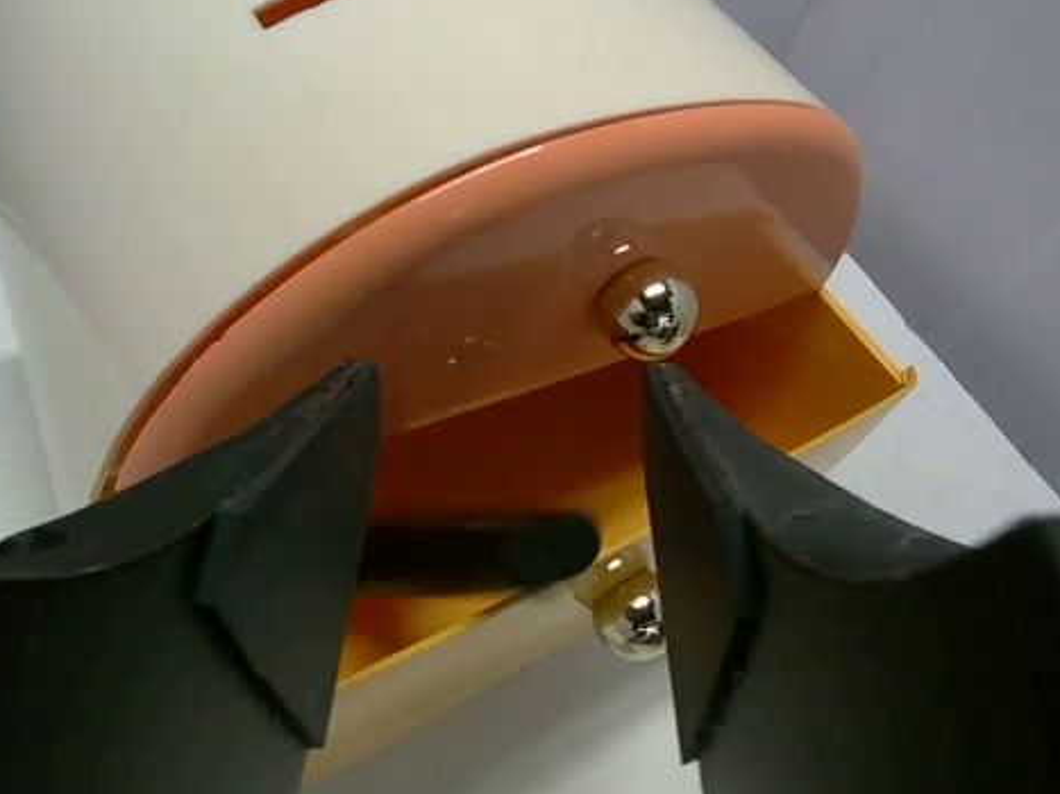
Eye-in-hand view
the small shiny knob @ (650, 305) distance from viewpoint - 19.8 centimeters
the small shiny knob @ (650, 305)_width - 2.1 centimeters
